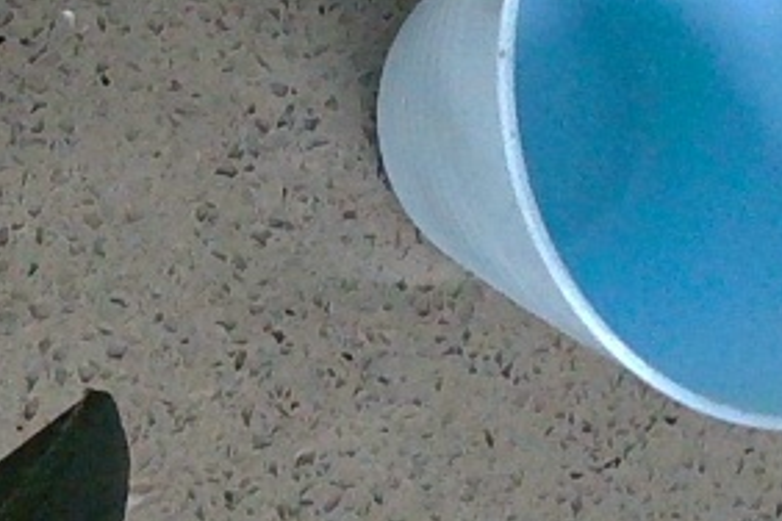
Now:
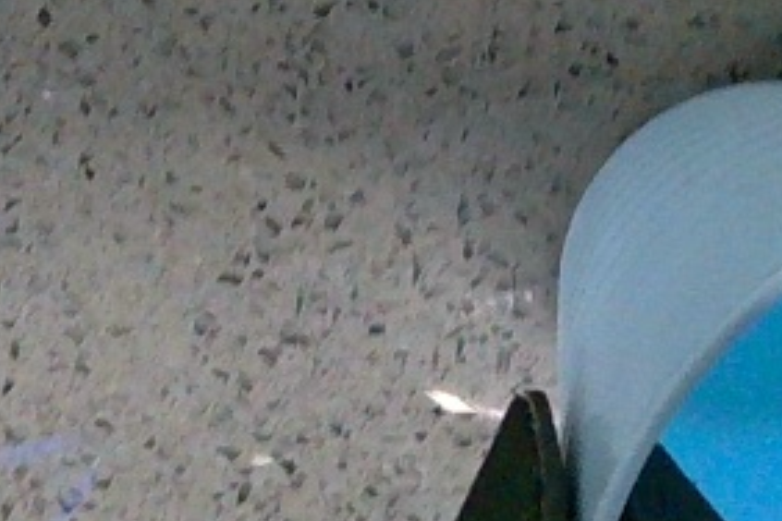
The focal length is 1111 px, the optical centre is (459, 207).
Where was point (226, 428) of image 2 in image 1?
[225, 303]
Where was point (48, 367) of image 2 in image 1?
[71, 250]
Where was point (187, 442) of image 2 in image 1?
[192, 316]
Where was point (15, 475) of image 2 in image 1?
[41, 348]
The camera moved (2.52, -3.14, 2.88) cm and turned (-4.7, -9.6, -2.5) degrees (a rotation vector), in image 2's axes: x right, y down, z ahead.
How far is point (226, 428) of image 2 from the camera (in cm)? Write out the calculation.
Match in image 1: (225, 303)
Lens distortion: small
Corrected for the turn = (225, 303) rotated by (4.7, 9.6, 2.5) degrees = (413, 204)
Shift in y = 204 − 428 = -224 px
Pixels from centre = 204 − 207 = -3 px
Depth = (focal length × move down − pixels from centre × move ahead) / shift = (1111 × (-3.14) − (-3) × 2.88) / (-224) = (-3488.54 − (-8.64)) / (-224) = -3479.9 / (-224) = 15.5 cm
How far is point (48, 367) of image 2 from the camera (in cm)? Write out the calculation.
Match in image 1: (71, 250)
Lens distortion: small
Corrected for the turn = (71, 250) rotated by (4.7, 9.6, 2.5) degrees = (270, 146)
Shift in x = 270 − 48 = 222 px
Pixels from centre = 270 − 459 = -189 px
Depth = (focal length × move right − pixels from centre × move ahead) / shift = (1111 × 2.52 − (-189) × 2.88) / 222 = (2799.72 − (-544.32)) / 222 = 3344.04 / 222 = 15.1 cm
